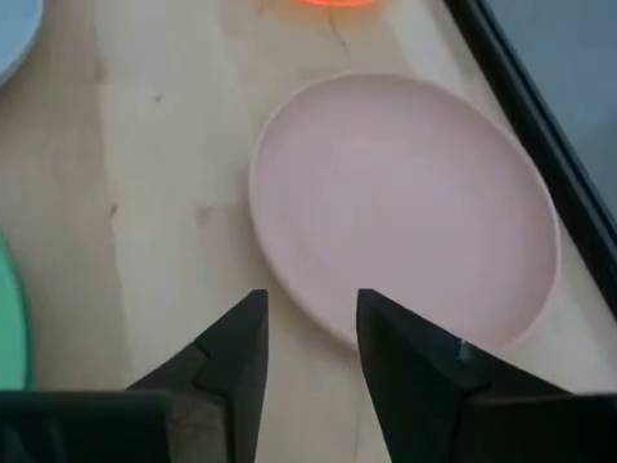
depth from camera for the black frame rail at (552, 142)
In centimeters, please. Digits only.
31.8
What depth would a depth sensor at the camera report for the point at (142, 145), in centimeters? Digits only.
24.3
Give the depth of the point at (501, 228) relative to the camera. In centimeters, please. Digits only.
29.1
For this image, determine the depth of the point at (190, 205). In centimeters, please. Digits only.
23.6
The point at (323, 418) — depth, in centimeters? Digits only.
21.0
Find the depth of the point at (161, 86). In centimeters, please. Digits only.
26.4
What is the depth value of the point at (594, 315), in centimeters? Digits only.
28.2
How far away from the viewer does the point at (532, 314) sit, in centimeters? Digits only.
26.3
